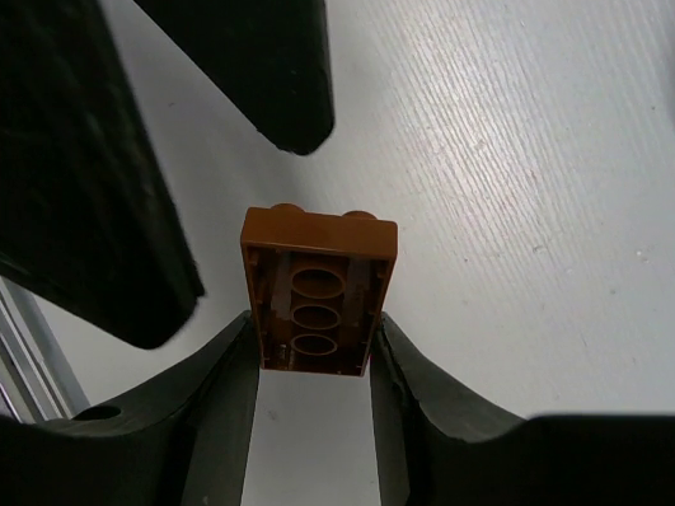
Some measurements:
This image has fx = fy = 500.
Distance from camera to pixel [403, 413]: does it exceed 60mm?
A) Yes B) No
A
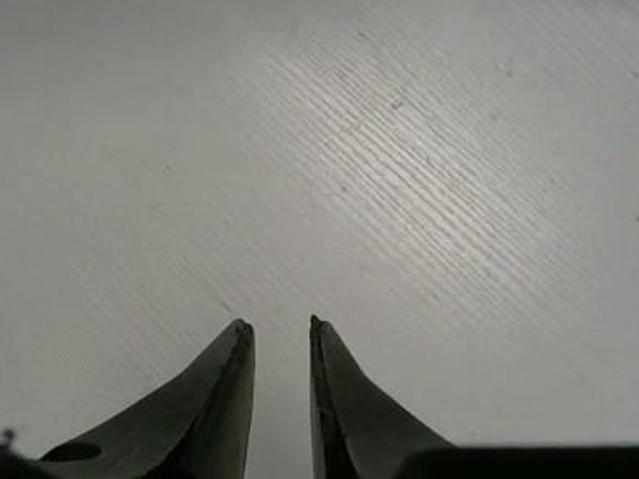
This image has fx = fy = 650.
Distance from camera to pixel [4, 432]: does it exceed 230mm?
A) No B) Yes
B
